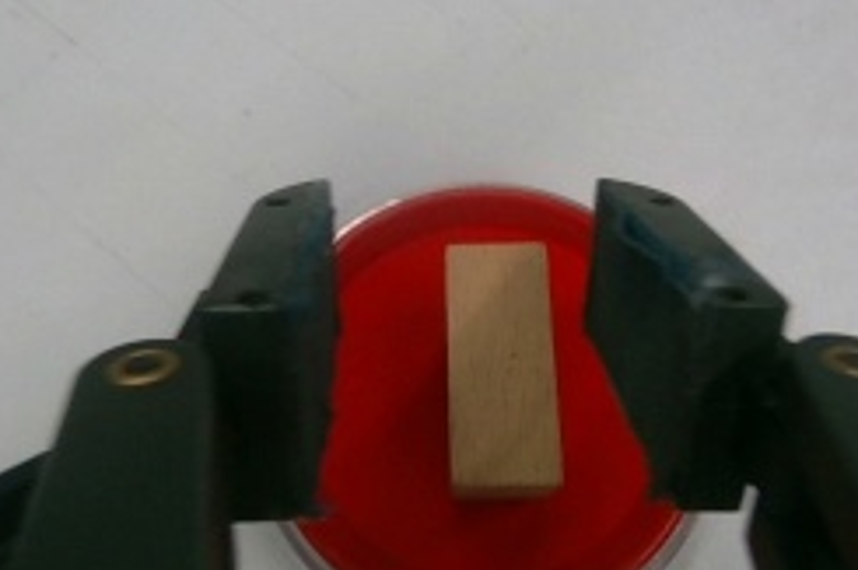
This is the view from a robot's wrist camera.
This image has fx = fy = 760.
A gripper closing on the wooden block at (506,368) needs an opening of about 14 millimetres.
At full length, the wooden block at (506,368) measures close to 34 millimetres.
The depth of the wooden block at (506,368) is 105 millimetres.
